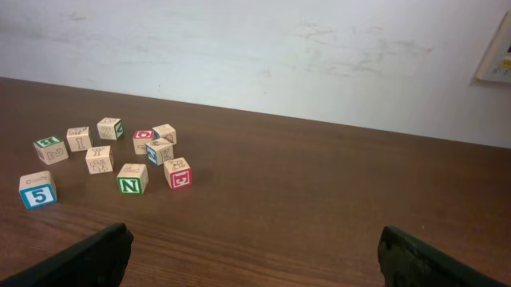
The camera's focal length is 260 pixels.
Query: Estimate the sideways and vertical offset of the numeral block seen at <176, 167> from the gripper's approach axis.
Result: In gripper coordinates, pointing the fingers straight at the numeral block seen at <176, 167> calls for a shift of 10.9cm to the left and 11.1cm down.
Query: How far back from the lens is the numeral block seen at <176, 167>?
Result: Along the camera's viewing axis, the numeral block seen at <176, 167> is 36.4cm out.
